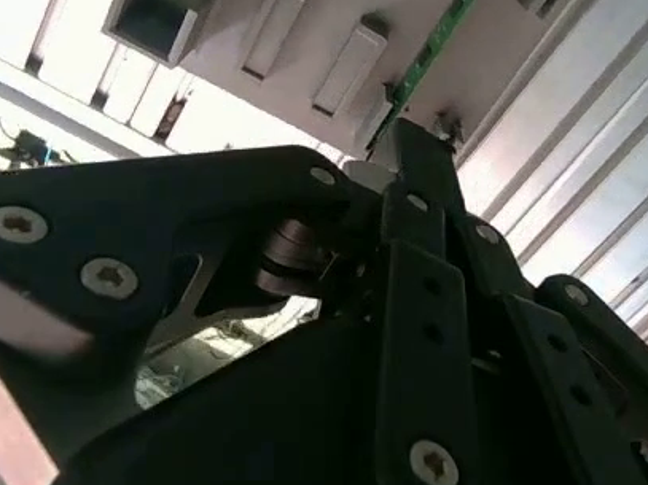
Q1. Distance of the surface at column 480, row 231 relative to the surface at column 268, row 463 in cm?
A1. 7.8

Q2. Does the surface at column 23, row 434 or the surface at column 513, row 115 sit farther from the camera?
A2. surface at column 513, row 115

Q3. From this vantage point, how far off is the surface at column 263, row 40 in cm?
A3. 32.8

